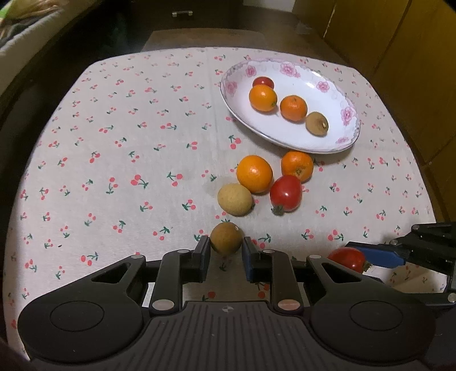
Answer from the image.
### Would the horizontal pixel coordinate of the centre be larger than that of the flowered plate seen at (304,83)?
no

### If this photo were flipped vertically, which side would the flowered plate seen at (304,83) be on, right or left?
right

